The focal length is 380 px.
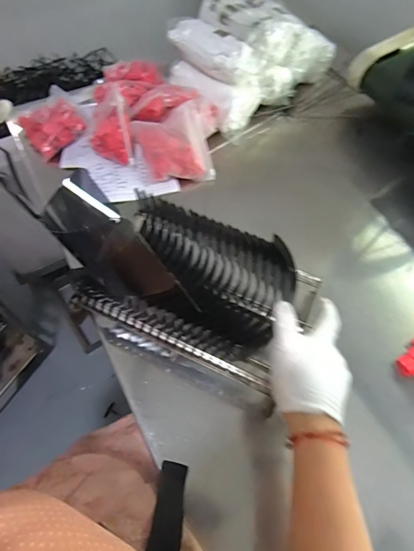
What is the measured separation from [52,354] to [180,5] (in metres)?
1.49

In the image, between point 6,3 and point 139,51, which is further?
point 139,51

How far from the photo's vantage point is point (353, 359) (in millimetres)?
1492

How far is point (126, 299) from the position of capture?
51.3 centimetres

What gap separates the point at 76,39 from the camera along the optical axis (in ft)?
4.62

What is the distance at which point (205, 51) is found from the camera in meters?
0.72

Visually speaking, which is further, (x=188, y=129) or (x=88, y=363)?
(x=88, y=363)

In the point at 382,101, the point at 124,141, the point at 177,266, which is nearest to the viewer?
the point at 177,266

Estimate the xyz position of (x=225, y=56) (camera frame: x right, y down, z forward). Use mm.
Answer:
(34, -419, 703)

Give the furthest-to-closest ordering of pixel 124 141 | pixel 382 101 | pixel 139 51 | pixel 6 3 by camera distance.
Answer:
pixel 139 51 → pixel 6 3 → pixel 382 101 → pixel 124 141

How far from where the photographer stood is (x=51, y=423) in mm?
1303

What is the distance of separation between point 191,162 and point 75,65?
42.82 inches

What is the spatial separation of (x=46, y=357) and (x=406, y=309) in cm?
129.9

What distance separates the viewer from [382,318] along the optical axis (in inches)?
56.96

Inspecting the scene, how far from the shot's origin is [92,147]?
2.295 ft

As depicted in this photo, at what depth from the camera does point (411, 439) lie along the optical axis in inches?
50.05

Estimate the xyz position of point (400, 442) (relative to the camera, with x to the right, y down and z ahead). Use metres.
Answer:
(0.656, 0.567, 1.301)

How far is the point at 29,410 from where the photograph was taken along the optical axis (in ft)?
4.25

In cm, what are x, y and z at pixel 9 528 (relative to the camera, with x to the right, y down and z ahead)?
(-12.0, 15.3, 23.6)

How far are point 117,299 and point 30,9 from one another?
1335 mm

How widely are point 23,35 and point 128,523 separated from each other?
153.9cm

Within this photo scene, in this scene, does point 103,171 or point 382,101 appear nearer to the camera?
point 103,171

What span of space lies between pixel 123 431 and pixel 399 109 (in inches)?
31.61
